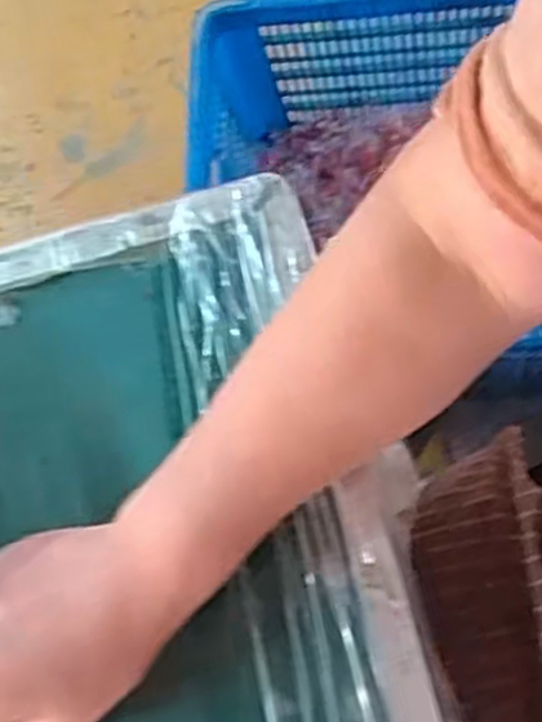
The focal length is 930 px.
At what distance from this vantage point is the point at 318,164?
1.203m

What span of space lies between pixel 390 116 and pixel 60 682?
3.166 feet

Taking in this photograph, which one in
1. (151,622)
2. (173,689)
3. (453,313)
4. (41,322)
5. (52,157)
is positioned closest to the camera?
(453,313)

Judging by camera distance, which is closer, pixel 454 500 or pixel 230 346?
pixel 230 346

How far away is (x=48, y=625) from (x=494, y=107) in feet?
0.936

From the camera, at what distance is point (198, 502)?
42.3cm

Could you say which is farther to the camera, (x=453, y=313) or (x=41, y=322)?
(x=41, y=322)

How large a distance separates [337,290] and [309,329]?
2.1cm

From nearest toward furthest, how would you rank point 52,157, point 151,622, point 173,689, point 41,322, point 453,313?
1. point 453,313
2. point 151,622
3. point 173,689
4. point 41,322
5. point 52,157

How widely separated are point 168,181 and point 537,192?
117.3 cm

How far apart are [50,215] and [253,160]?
0.349 metres

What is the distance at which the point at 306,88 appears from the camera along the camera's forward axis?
120.9 cm

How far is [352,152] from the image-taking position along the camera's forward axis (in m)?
1.198

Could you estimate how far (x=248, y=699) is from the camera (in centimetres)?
46.9

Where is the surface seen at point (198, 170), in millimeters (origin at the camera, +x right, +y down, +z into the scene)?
(-85, -222, 1065)

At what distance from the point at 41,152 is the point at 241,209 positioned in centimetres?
101.6

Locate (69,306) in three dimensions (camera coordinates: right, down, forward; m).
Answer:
(-0.110, -0.032, 0.524)

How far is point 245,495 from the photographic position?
41.7 cm

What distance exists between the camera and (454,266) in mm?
377

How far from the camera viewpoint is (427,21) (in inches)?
41.18

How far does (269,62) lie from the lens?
3.762ft

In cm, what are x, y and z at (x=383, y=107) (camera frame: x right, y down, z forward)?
(15.5, -35.0, 123.7)
